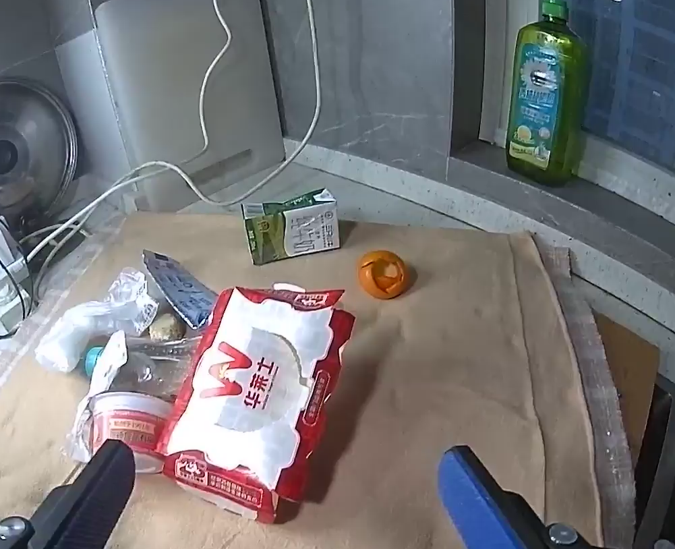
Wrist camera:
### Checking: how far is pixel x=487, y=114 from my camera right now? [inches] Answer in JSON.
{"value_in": 23.3}

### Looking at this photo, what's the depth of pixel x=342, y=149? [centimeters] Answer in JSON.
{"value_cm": 68.4}

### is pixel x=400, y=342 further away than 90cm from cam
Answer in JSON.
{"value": false}

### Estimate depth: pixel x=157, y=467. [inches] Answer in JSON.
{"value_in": 10.6}

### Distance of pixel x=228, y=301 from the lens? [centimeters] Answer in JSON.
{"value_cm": 30.9}

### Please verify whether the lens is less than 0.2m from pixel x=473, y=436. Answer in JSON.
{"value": false}

